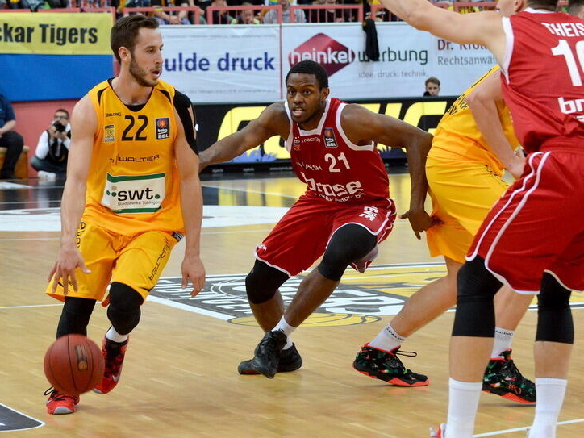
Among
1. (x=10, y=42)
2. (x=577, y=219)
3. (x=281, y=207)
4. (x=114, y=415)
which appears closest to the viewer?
(x=577, y=219)

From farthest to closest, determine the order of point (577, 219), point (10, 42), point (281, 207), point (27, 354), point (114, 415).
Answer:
point (10, 42), point (281, 207), point (27, 354), point (114, 415), point (577, 219)

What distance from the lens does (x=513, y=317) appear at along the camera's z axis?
601cm

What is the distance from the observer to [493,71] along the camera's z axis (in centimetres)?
587

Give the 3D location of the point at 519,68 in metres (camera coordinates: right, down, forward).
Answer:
(0.86, -0.56, 4.58)

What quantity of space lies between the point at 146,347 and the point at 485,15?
3582 millimetres

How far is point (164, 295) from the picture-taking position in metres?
9.36

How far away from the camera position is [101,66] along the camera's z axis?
20655mm

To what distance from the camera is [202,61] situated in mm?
21312

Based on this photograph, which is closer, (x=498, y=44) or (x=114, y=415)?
(x=498, y=44)

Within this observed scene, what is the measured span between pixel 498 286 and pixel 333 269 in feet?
6.40

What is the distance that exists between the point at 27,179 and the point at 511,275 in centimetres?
1647

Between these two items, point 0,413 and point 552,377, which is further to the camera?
point 0,413

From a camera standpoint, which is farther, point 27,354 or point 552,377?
point 27,354

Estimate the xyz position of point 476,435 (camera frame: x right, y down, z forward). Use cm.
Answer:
(80, 93, 526)

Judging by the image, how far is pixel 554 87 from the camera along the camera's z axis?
4.52m

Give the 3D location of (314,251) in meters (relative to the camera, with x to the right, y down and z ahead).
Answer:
(0.13, 0.18, 6.72)

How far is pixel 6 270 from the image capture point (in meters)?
10.7

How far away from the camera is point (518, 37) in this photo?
4.56 m

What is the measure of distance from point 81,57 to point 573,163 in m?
16.8

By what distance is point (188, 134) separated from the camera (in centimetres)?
609

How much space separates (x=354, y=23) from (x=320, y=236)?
15992 mm

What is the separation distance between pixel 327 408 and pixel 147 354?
1693mm
